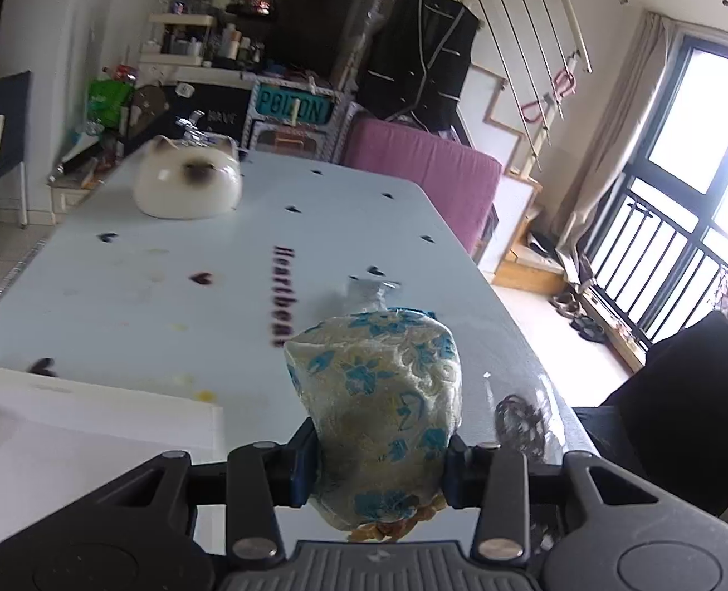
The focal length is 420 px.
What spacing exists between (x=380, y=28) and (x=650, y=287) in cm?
217.4

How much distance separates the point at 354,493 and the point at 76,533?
81 mm

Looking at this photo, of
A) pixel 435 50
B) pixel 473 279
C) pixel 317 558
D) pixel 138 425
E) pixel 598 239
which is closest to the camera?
pixel 317 558

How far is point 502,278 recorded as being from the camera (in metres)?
2.509

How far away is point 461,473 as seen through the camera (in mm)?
98

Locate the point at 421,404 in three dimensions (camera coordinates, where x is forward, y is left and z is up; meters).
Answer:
(0.110, -0.016, -0.030)

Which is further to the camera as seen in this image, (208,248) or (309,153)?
(309,153)

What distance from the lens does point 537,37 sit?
1.678 meters

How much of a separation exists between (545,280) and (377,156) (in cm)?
149.4

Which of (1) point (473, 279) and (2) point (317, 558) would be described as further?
(1) point (473, 279)

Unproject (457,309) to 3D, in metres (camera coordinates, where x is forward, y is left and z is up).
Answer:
(0.590, -0.135, -0.019)

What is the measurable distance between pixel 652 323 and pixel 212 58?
9.463ft

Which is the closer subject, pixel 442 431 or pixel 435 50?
pixel 442 431

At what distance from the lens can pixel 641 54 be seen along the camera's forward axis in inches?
79.30

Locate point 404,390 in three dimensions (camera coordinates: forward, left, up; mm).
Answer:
(111, -11, -26)

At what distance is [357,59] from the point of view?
165.2 centimetres

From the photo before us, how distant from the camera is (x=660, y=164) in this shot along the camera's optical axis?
219.3cm

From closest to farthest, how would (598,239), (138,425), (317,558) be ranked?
(317,558), (138,425), (598,239)

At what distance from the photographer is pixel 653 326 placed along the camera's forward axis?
216.6 cm

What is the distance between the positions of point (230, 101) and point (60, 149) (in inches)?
37.86

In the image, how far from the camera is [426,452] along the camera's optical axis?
0.111 metres

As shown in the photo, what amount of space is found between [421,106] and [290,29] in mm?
861

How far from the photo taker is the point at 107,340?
1.155 feet
